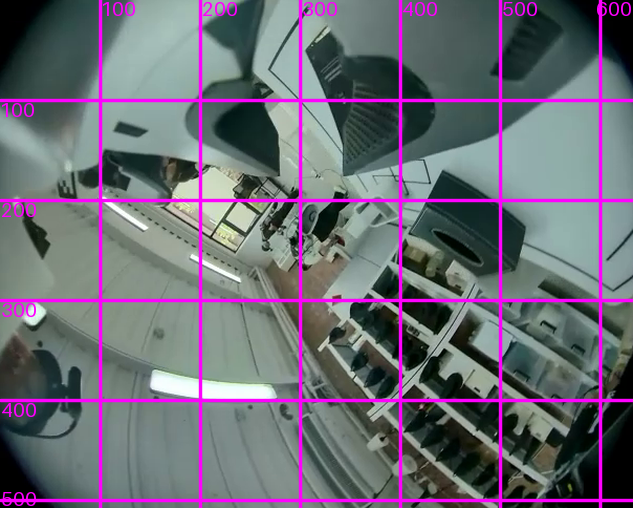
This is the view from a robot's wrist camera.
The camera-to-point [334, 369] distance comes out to 2.35m.
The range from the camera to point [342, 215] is 3.49m.
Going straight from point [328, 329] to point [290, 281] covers 1.86m.
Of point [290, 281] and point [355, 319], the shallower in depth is point [355, 319].
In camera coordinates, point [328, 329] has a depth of 2.83m.
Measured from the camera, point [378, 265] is 2.09m away.
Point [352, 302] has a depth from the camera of 2.07m.
